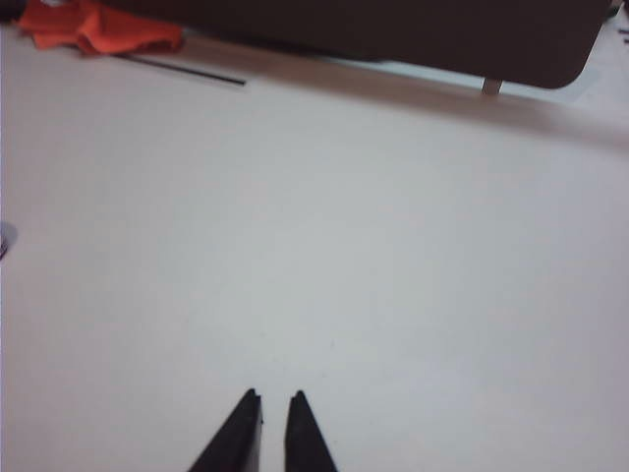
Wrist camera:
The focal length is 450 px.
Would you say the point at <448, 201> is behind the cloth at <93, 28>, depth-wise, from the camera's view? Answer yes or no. no
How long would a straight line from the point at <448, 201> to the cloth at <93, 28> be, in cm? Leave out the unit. 58.2
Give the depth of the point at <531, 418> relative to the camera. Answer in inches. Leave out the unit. 10.7
